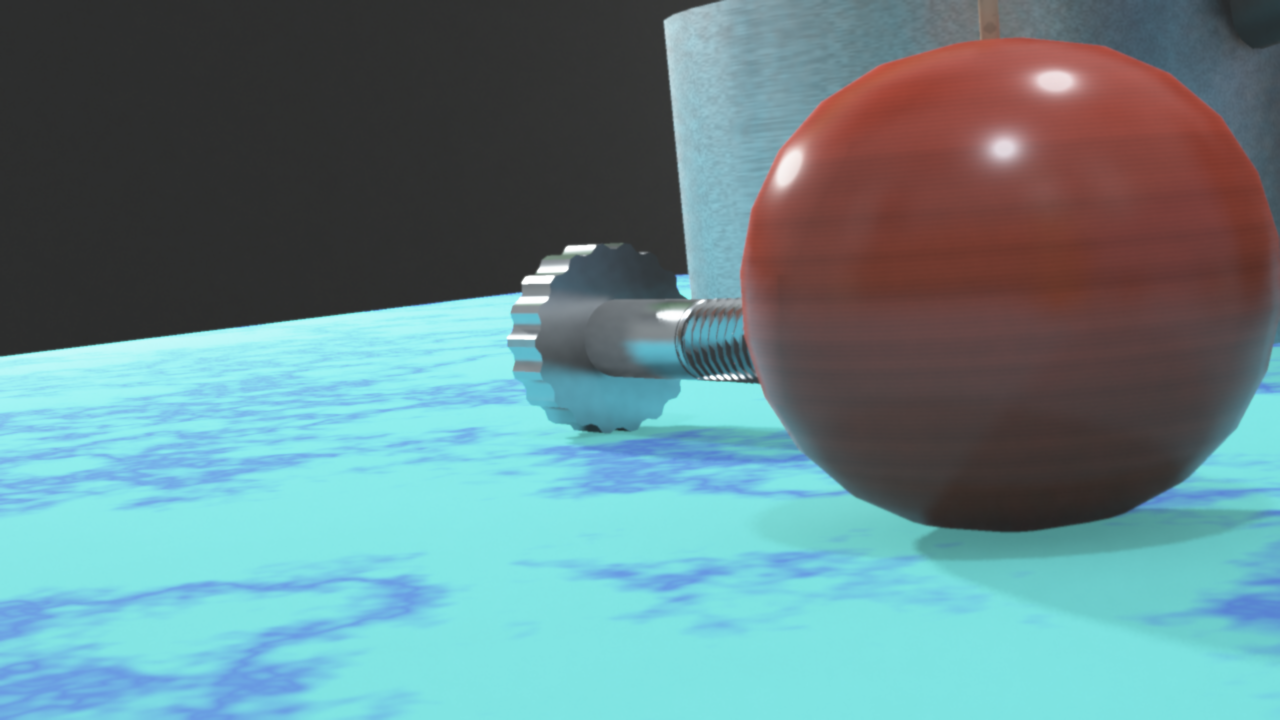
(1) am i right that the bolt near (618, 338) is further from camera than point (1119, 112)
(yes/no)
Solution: Yes
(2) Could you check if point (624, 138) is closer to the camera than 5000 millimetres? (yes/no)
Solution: Yes
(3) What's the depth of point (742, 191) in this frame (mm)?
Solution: Approximately 515 millimetres.
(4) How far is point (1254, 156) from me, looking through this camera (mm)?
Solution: 499 millimetres from the camera.
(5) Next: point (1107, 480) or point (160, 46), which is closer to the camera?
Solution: Pretty sure it's point (1107, 480).
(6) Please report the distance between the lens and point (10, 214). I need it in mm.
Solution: The depth is 3683 millimetres.
